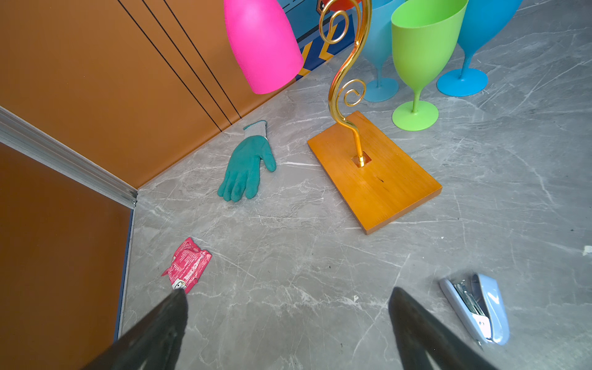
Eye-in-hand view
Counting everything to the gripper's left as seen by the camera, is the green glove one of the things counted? yes
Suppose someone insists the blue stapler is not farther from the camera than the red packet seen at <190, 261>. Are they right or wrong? right
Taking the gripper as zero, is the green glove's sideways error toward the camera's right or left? left
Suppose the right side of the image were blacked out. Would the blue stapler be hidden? yes
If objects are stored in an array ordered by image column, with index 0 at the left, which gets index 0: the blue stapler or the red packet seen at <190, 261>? the red packet
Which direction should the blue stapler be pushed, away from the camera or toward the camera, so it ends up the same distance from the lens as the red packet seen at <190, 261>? away from the camera
